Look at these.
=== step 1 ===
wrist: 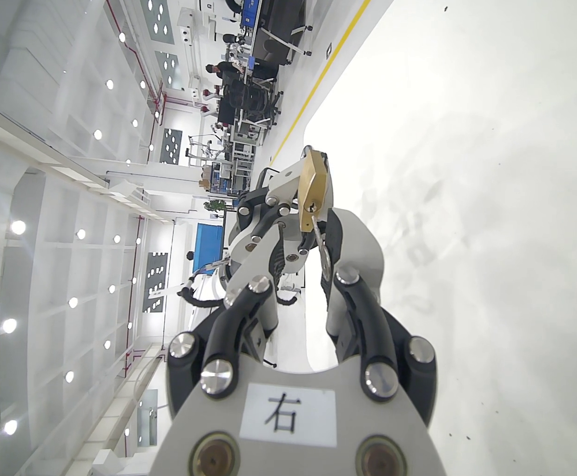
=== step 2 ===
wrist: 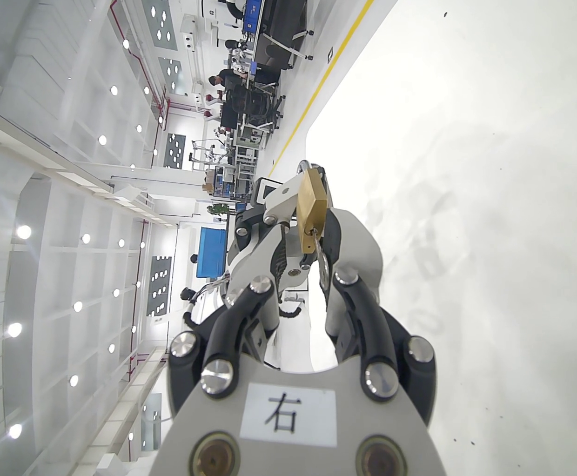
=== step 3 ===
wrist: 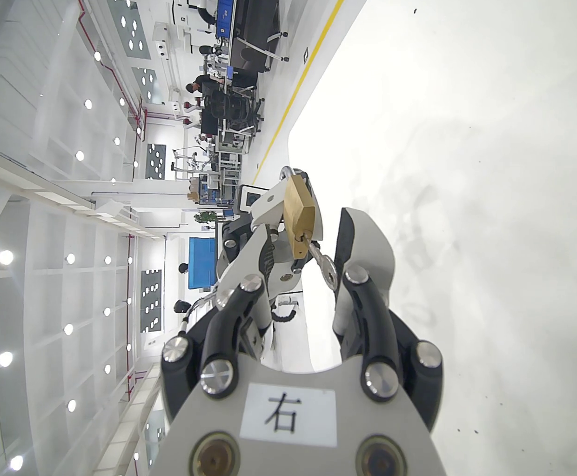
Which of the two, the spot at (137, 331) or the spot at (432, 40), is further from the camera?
the spot at (137, 331)
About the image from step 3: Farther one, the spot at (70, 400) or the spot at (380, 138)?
the spot at (70, 400)
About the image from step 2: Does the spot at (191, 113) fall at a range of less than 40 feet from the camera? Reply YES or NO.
YES
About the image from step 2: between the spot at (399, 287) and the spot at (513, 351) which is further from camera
the spot at (399, 287)
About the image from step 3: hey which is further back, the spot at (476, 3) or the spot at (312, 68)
the spot at (312, 68)
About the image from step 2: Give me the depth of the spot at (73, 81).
10.8 feet
